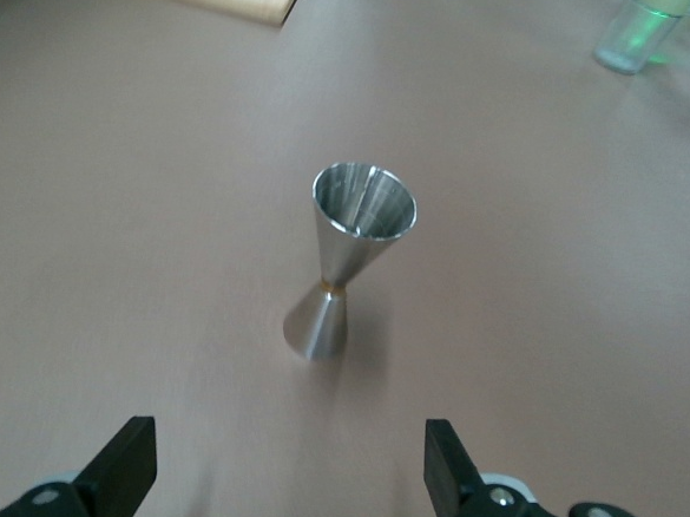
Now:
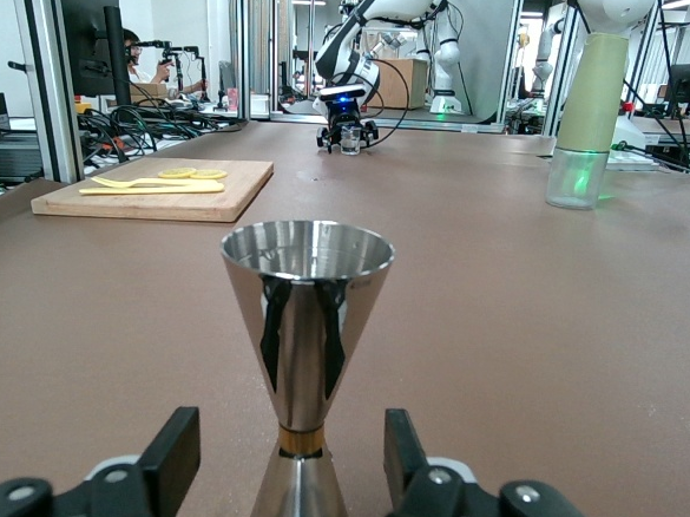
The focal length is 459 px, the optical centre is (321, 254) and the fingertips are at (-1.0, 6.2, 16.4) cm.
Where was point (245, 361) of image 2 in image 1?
[289, 189]
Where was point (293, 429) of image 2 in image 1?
[329, 281]
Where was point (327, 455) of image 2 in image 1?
[345, 297]
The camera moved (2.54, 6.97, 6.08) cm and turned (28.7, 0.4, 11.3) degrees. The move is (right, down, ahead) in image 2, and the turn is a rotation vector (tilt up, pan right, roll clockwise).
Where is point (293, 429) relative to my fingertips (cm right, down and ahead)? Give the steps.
Same point in image 1: (329, 281)
Lens distortion: small
Without the rotation = (329, 281) rotated by (-28.7, -0.4, -11.3) degrees = (359, 537)
Shift in y = 537 - 429 = 108 px
Pixels from centre = 537 - 254 = 283 px
Depth = (focal length * move down - pixels from centre * move ahead) / shift = (459 * 6.97 - 283 * 6.08) / 108 = (3199.23 - 1720.64) / 108 = 1478.59 / 108 = 13.7 cm
Right of the camera = (x - centre x) * depth / focal length = (293 - 321) * 13.7 / 459 = -0.8 cm
Down from the camera = (y - centre y) * depth / focal length = (429 - 254) * 13.7 / 459 = 5.2 cm
From the fingertips = (right, down, depth) - fingertips = (-0.8, 5.2, 13.7) - (-1.0, 6.2, 16.4) = (0.2, -1.0, -2.7) cm
Is that point where the fingertips would close? maybe
